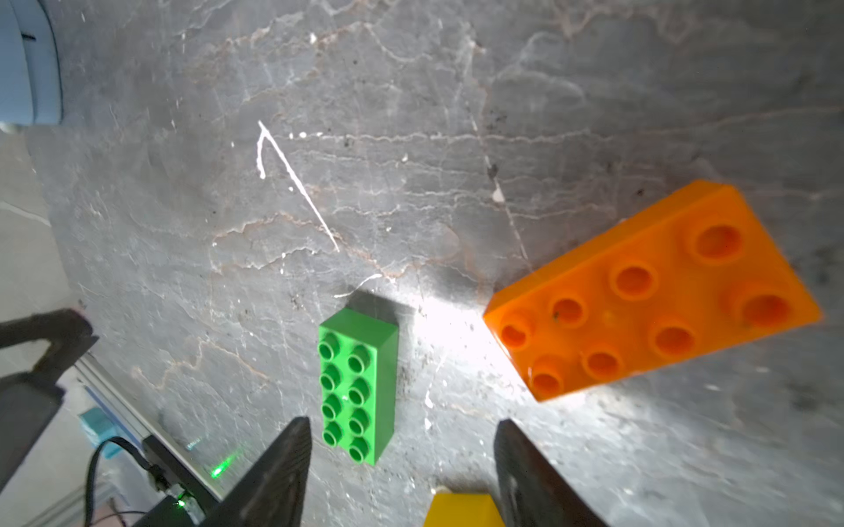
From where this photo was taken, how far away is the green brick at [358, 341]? 12.4 cm
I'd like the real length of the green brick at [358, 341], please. 6.6 cm
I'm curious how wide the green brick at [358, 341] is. 3.4 cm
